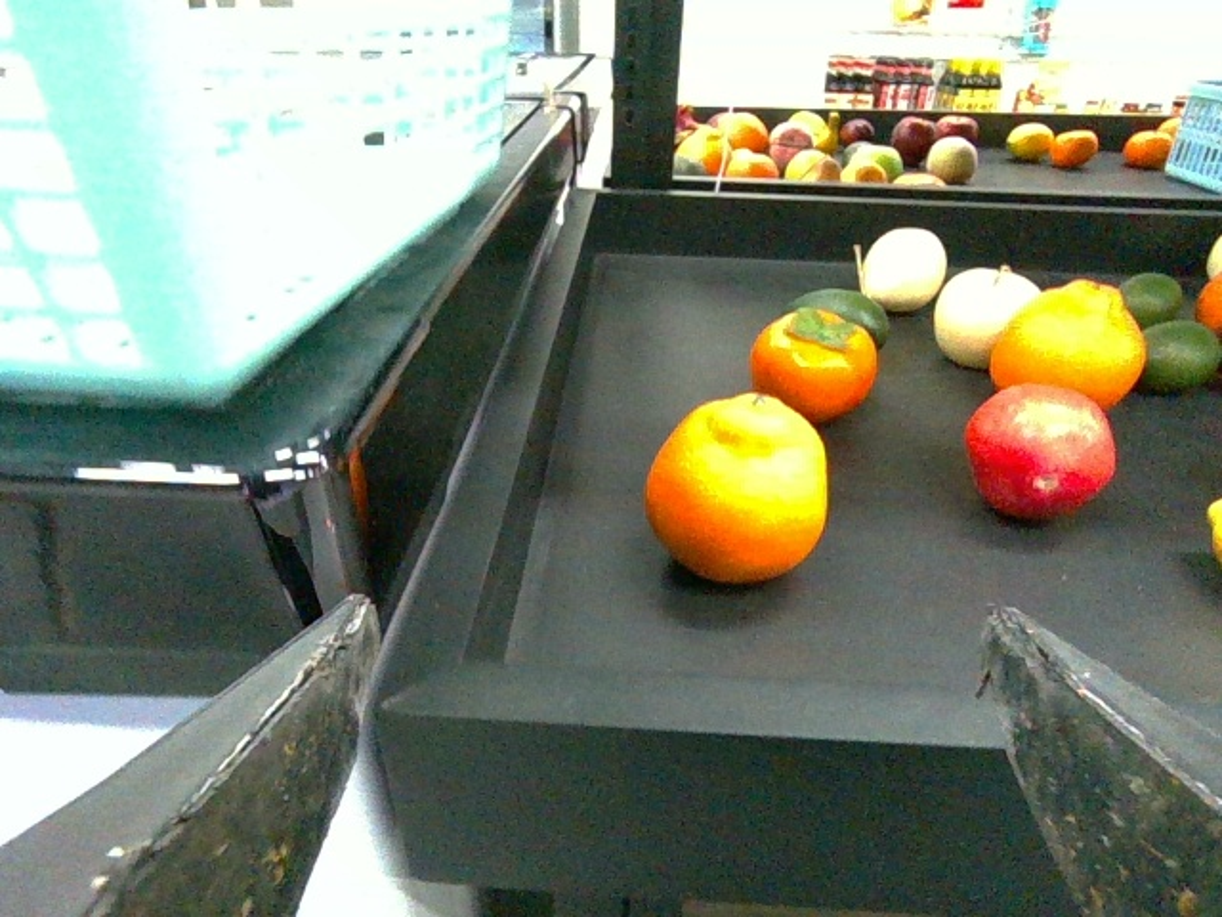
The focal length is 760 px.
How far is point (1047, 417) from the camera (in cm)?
41.5
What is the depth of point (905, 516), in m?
0.437
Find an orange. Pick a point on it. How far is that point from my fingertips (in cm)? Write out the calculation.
Where the fingertips would meet: at (676, 626), depth: about 10.2 cm
Orange: at (736, 486), depth: about 34.6 cm
Ahead = object depth - fingertip depth = 34.6 - 10.2 = 24.4 cm
Right of the fingertips: about 4.8 cm
Down from the fingertips: about -1.2 cm
Total distance = sqrt(ahead^2 + right^2 + down^2) = sqrt(24.4^2 + 4.8^2 + (-1.2)^2) = 24.9 cm
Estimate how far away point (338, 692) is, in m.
0.088
